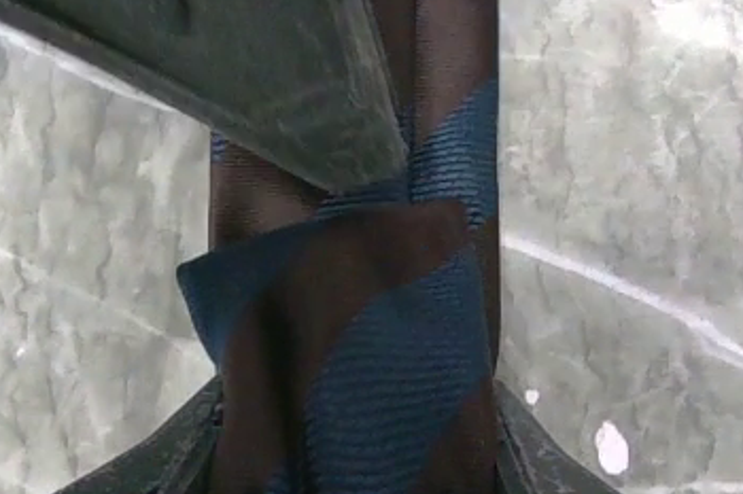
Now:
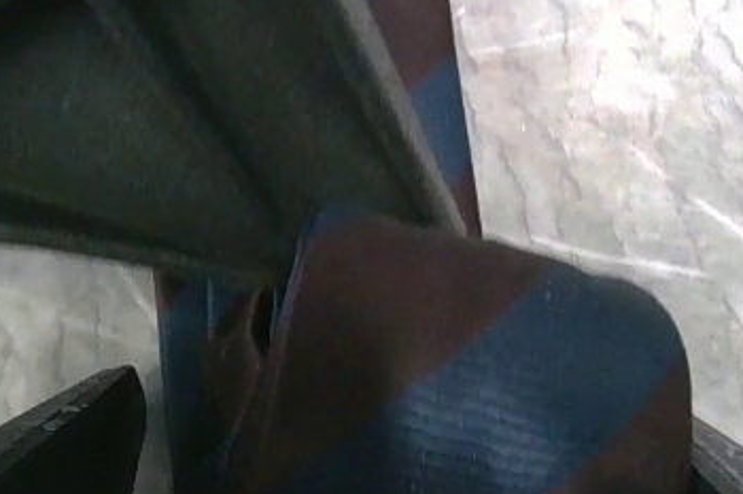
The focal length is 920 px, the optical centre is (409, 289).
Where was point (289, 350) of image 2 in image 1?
moved
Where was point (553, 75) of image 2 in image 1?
out of view
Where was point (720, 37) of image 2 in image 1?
out of view
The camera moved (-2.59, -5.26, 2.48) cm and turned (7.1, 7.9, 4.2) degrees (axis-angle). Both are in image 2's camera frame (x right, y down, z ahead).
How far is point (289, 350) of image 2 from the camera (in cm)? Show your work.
In image 1: it moved, so can't triangulate
Depth by eye: about 9.8 cm
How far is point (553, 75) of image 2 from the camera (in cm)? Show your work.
In image 1: out of view, so can't triangulate
Depth by eye: about 18.0 cm
